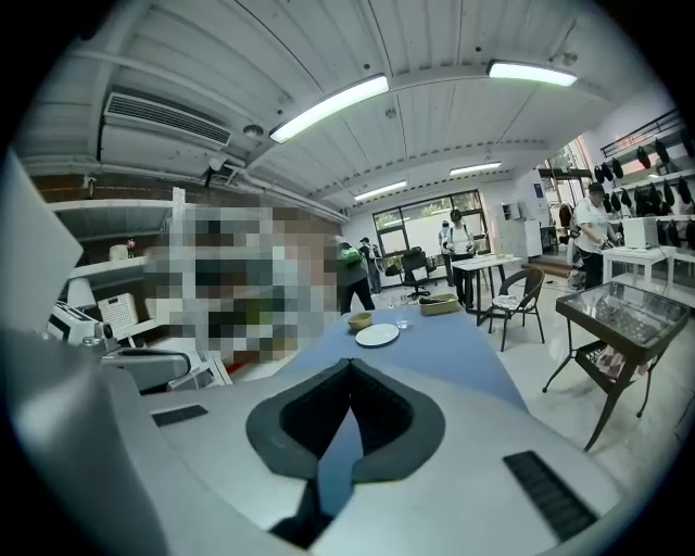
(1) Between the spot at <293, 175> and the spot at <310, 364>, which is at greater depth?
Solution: The spot at <293, 175>.
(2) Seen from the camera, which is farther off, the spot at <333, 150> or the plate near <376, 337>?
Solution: The spot at <333, 150>.
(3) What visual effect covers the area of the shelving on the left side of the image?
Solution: That area is covered by a pixelated pattern of square blocks.
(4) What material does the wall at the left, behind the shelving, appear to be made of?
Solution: The wall appears to be made of brick.
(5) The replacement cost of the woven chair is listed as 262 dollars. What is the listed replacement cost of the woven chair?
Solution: The listed replacement cost is 262 dollars.
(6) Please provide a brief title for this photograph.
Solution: Wide-Angle View of a Busy Workroom
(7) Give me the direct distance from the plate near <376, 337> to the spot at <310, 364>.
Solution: Roughly 0.8 feet.
